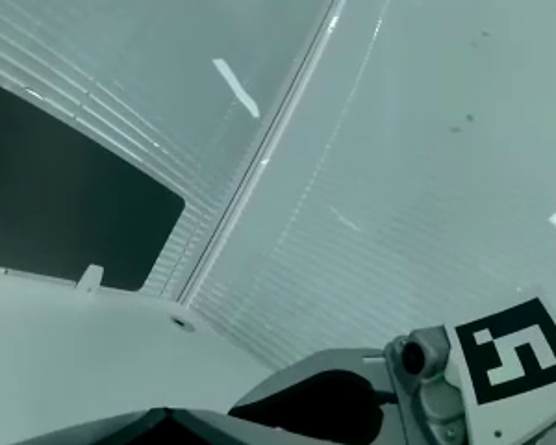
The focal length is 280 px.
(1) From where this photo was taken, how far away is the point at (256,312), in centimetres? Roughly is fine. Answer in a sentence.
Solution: The camera sees the point at (256,312) at a depth of 72 centimetres.
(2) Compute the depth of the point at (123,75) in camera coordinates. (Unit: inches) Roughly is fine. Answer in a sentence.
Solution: In camera coordinates, the point at (123,75) has a depth of 16 inches.
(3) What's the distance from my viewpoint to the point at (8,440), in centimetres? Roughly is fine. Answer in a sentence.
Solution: From the lens, the point at (8,440) is about 9 centimetres away.
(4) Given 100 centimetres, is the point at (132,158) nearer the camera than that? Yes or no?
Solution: yes
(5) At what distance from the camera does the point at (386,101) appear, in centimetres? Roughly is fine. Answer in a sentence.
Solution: The point at (386,101) appears at a camera distance of 81 centimetres.
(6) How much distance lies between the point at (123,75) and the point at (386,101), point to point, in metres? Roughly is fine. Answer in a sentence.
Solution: The distance from the point at (123,75) to the point at (386,101) is 0.69 metres.
